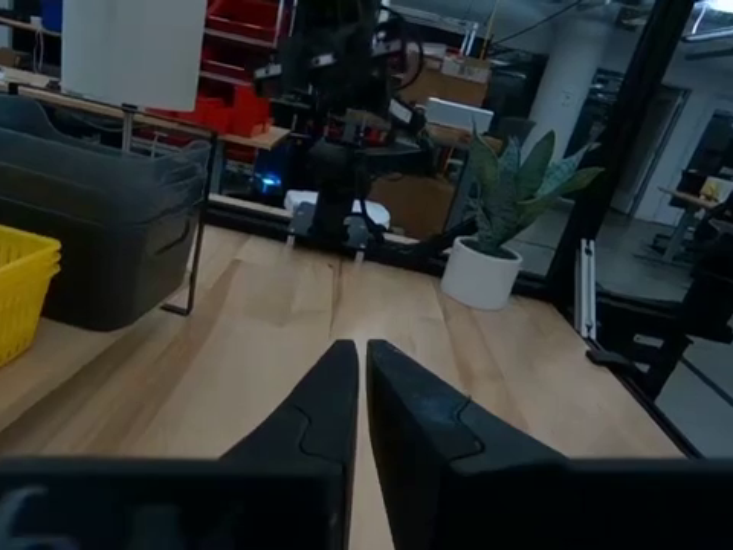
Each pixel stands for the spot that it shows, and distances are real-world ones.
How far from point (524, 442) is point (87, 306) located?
1.137 ft

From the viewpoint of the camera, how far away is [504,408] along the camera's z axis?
1.540ft

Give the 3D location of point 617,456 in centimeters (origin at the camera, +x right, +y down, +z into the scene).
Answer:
(21.4, 15.6, 44.1)

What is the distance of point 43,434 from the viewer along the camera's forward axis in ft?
0.956

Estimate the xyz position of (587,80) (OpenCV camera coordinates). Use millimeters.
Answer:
(1848, -1643, 4349)

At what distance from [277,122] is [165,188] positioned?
262.3cm

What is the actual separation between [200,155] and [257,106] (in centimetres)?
200.7

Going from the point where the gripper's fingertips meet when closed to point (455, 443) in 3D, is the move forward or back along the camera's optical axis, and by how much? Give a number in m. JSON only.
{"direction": "back", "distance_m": 0.046}

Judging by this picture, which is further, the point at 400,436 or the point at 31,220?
the point at 31,220

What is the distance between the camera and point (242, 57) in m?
3.387

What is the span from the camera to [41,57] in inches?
128.40

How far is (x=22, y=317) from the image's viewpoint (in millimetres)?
267

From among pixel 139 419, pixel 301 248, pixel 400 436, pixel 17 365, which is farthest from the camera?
pixel 301 248

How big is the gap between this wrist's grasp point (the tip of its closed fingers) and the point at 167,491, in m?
0.078

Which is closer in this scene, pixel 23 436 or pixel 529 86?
pixel 23 436

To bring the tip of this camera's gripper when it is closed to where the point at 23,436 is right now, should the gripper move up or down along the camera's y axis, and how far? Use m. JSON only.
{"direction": "down", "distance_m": 0.080}

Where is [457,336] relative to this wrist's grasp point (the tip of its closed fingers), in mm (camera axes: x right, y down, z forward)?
(105, 52, 481)

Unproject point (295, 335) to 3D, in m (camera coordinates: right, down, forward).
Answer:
(-0.073, 0.061, 0.496)

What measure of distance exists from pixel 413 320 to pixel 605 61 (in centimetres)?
454.2

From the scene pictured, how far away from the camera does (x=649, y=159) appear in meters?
4.707

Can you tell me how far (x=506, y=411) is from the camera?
0.464 metres

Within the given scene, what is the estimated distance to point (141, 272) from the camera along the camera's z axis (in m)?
0.352

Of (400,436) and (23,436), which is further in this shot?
(23,436)

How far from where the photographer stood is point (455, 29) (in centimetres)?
432.5

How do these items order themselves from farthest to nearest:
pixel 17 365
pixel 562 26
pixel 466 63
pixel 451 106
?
pixel 562 26
pixel 466 63
pixel 451 106
pixel 17 365

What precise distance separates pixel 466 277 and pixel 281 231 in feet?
0.944

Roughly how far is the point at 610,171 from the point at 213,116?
185.5cm
